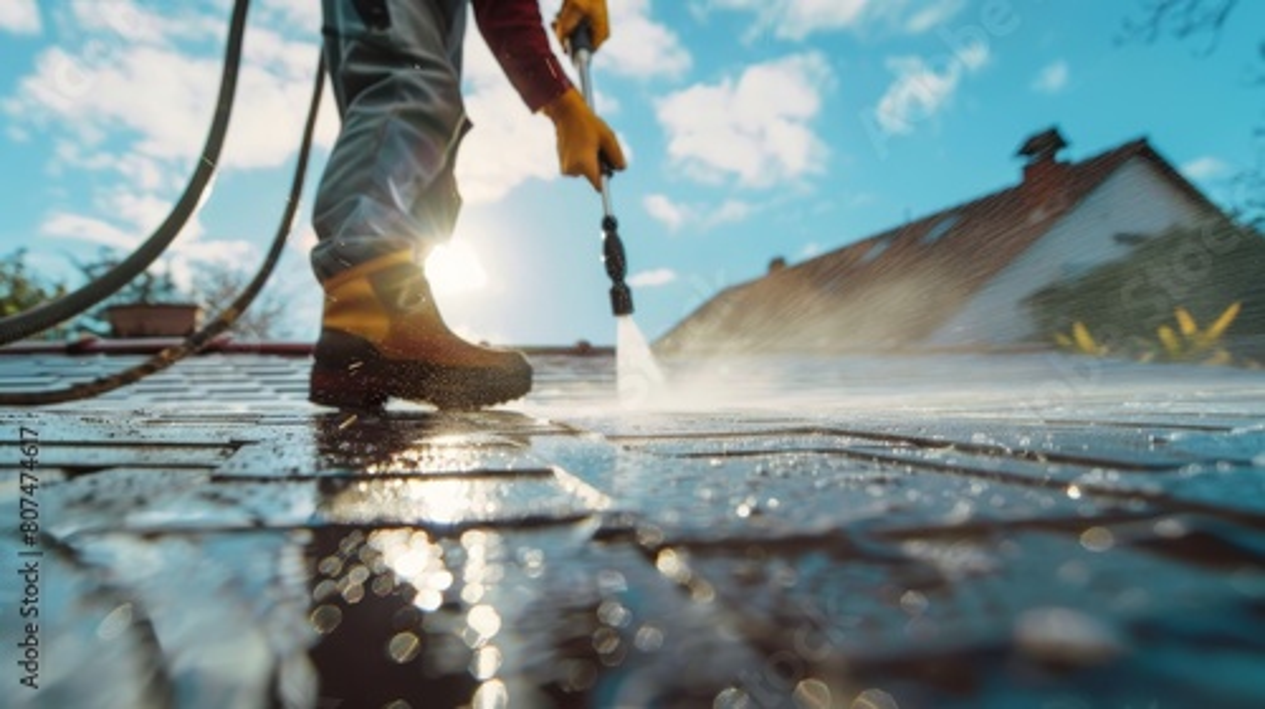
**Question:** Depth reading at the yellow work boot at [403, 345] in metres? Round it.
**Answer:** 1.1 metres, roughly.

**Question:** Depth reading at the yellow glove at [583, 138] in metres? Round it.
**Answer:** 1.4 metres, roughly.

